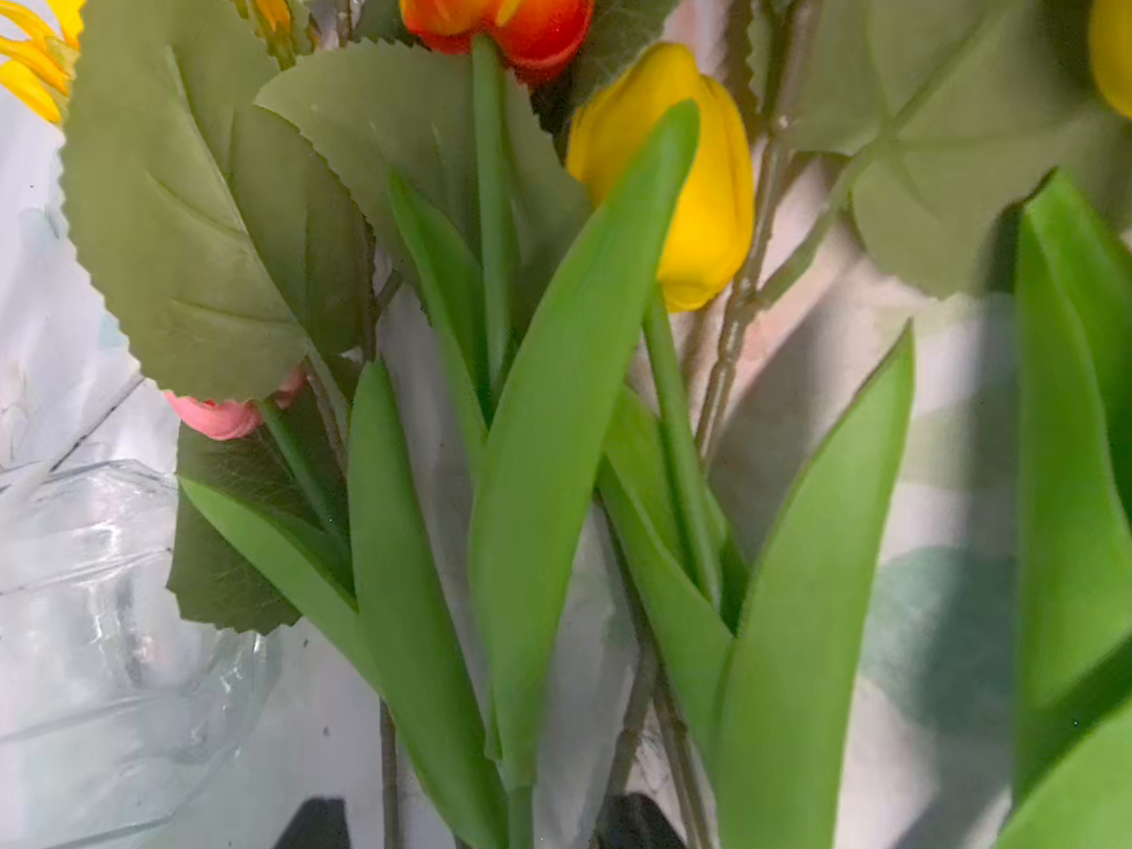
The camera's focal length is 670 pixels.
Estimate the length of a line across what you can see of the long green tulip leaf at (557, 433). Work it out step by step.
Physical span ≈ 1.9 cm
Edges: (495, 418), (601, 445)
Span in pixels = √((601 - 495)² + (445 - 418)²) = 109 px
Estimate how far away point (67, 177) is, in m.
0.120
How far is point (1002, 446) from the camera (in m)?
0.109
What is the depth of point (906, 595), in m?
0.117
